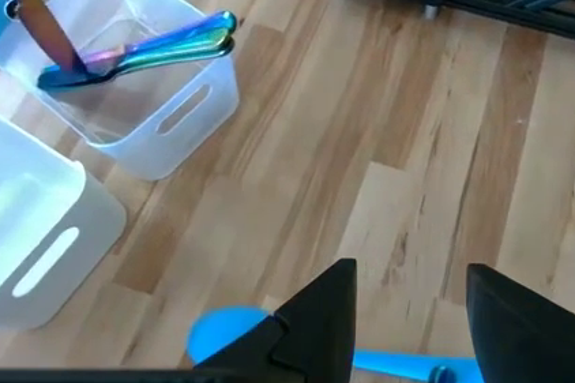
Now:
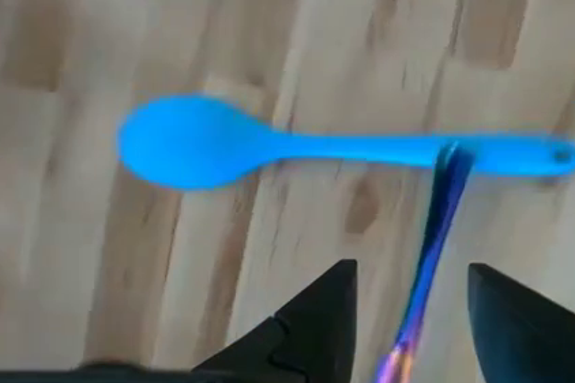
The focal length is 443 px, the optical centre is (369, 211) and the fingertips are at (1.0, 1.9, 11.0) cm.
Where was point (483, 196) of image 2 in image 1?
out of view
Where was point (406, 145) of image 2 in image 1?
[407, 362]
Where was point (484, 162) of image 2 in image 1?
[465, 382]
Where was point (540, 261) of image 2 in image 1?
out of view
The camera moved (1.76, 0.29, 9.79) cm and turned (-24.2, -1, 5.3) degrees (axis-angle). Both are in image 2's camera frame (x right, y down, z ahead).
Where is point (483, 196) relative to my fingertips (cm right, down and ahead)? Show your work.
Same point in image 1: out of view, so can't triangulate
Depth ≈ 26.9 cm
Right of the camera = (x - centre x) · depth / focal length = (483 - 369) · 26.9 / 443 = 6.9 cm
Down from the camera = (y - centre y) · depth / focal length = (196 - 211) · 26.9 / 443 = -0.9 cm
From the fingertips = (right, down, depth) - fingertips = (6.9, -0.9, 26.9) - (1.0, 1.9, 11.0) = (5.9, -2.8, 15.9) cm
Between the fingers? no
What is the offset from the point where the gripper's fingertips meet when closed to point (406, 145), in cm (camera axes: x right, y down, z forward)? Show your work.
Same point in image 1: (407, 362)
Lens distortion: small, but the parallax is too slight for a reliable depth
Depth ≈ 25.9 cm
Right of the camera = (x - centre x) · depth / focal length = (406 - 369) · 25.9 / 443 = 2.2 cm
Down from the camera = (y - centre y) · depth / focal length = (145 - 211) · 25.9 / 443 = -3.9 cm
From the fingertips = (right, down, depth) - fingertips = (2.2, -3.9, 25.9) - (1.0, 1.9, 11.0) = (1.2, -5.8, 14.9) cm
Between the fingers? no
